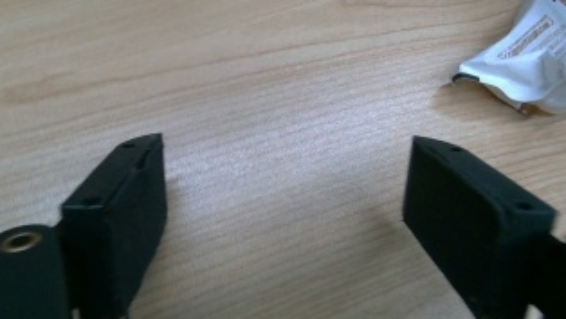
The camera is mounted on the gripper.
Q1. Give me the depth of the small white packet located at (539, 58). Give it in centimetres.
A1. That's 12.2 centimetres.

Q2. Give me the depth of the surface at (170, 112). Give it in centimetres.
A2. That's 11.4 centimetres.

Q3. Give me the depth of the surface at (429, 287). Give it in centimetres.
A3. That's 10.5 centimetres.

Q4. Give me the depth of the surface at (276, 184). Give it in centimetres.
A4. That's 11.0 centimetres.

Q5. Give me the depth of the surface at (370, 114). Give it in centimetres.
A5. That's 12.3 centimetres.

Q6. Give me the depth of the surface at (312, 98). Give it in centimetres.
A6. That's 12.3 centimetres.

